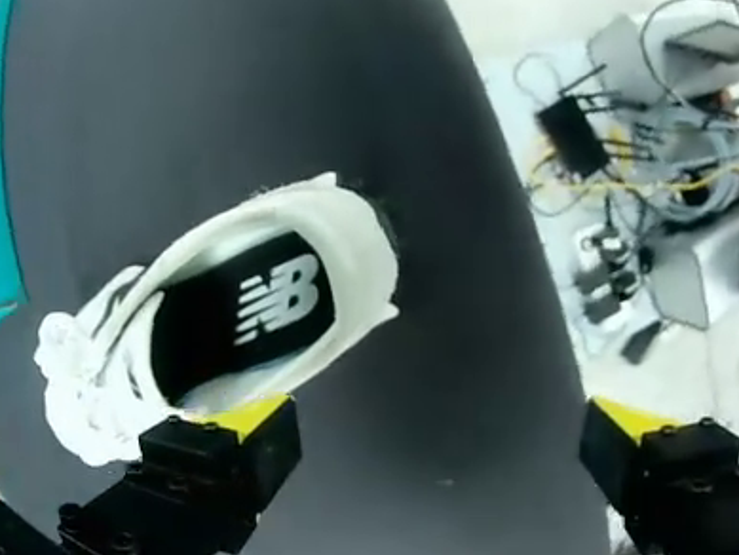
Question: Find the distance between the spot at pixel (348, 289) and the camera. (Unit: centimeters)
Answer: 14.1cm

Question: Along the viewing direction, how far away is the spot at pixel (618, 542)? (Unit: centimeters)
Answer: 114.5cm

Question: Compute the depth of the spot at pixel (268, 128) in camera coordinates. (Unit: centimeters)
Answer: 23.3cm

